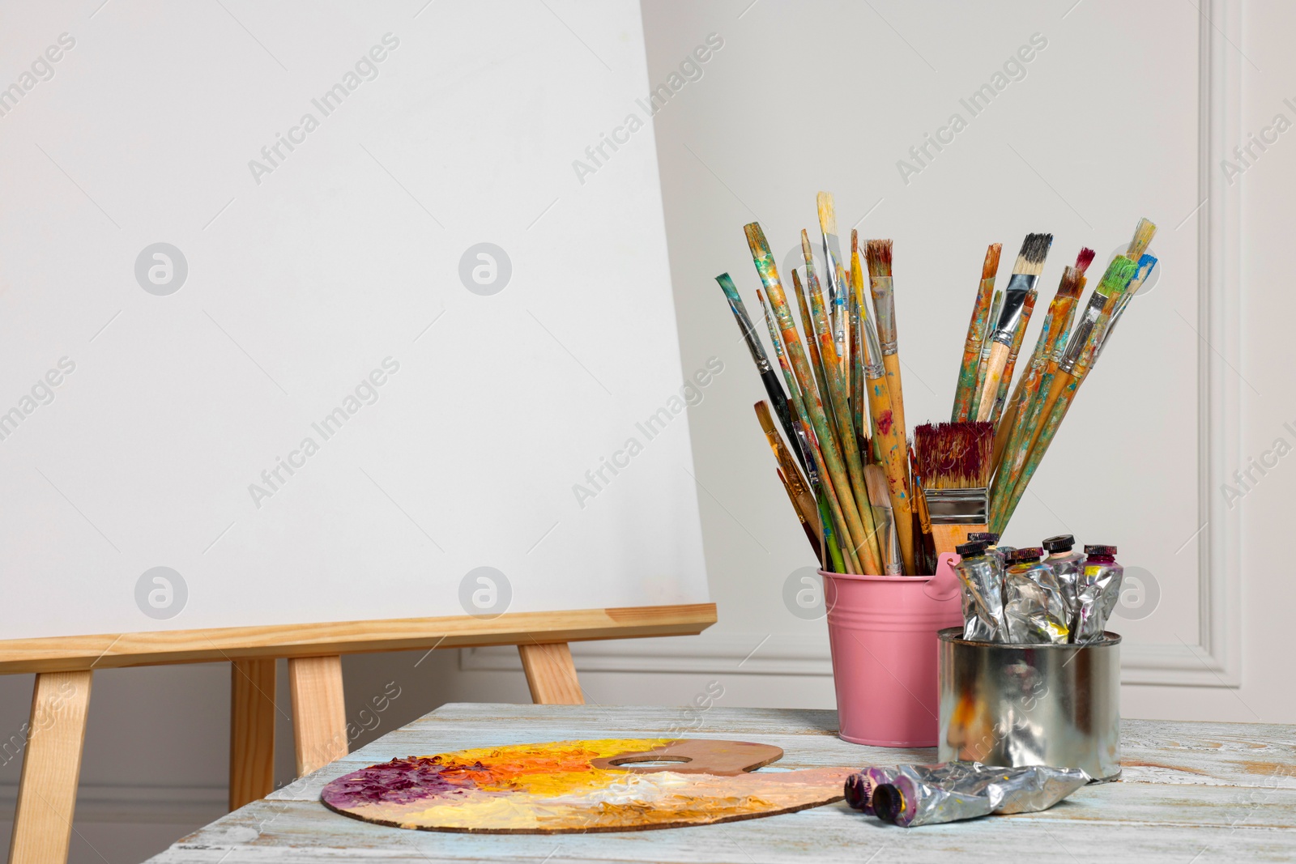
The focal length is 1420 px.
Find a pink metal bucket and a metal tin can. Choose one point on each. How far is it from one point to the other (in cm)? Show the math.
Pink metal bucket: at (889, 653), depth: about 87.9 cm
Metal tin can: at (1032, 704), depth: about 76.9 cm
Offset in the image plane: about 5.9 cm
Depth offset = 87.9 - 76.9 = 11.0 cm
Distance = sqrt(offset in the image plane^2 + depth offset^2) = sqrt(5.9^2 + 11.0^2) = 12.5 cm
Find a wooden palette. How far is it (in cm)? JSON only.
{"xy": [581, 785], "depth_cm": 76.2}
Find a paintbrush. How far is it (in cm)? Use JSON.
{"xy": [807, 385], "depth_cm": 91.8}
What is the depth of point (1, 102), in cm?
110.9
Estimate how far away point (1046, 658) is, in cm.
76.7
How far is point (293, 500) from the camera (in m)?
1.103
